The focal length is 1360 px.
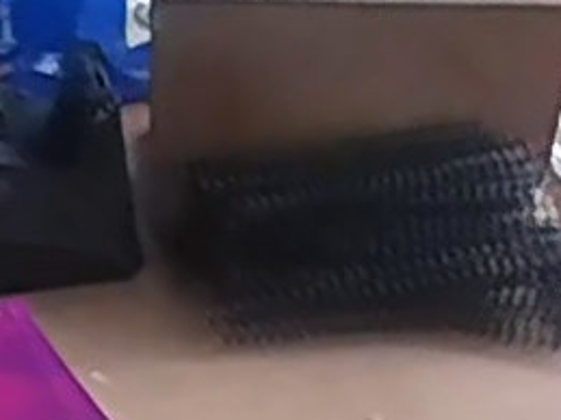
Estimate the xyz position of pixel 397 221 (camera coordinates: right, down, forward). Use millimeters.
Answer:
(53, 5, 615)

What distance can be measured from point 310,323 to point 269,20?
14.7 cm

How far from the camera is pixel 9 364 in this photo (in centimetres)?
49.5

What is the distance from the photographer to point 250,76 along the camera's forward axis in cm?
65.5

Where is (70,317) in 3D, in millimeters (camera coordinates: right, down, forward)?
(-94, 48, 608)

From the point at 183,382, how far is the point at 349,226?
4.03 inches

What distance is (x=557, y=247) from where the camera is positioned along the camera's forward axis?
63.1cm

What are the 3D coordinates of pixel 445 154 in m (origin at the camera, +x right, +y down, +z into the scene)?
(0.077, -0.026, 0.635)

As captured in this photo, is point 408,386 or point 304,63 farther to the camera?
point 304,63

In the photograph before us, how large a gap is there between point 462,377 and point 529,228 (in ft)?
0.298

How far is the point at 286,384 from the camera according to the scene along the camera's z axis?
0.574 m

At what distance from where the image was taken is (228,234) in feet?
1.934

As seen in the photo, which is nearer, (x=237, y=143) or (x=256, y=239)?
(x=256, y=239)

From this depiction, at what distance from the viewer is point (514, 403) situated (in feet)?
1.865

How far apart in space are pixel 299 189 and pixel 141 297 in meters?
0.092

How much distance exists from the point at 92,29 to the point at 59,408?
0.880 feet

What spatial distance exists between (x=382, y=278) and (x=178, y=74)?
0.143 m

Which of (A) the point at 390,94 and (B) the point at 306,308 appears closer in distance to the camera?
(B) the point at 306,308

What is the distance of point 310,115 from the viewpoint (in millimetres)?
667

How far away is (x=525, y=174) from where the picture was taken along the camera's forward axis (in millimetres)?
646

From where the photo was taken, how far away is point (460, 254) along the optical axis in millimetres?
620
